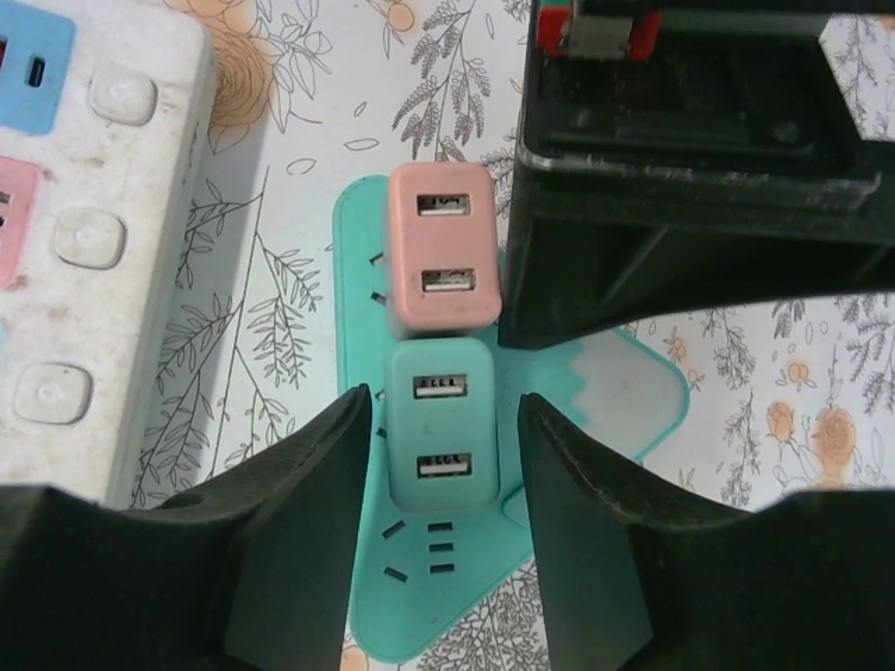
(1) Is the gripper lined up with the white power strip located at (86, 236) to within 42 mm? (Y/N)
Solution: N.
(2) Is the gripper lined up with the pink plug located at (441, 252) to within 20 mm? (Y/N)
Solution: N.
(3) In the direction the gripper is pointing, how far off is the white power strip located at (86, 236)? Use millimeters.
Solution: Around 32 mm.
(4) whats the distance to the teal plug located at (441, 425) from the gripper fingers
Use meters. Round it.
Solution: Around 0.02 m.
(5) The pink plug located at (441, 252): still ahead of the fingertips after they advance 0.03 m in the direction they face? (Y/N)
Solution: N.
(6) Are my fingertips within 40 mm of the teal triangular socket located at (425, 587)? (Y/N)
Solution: N.
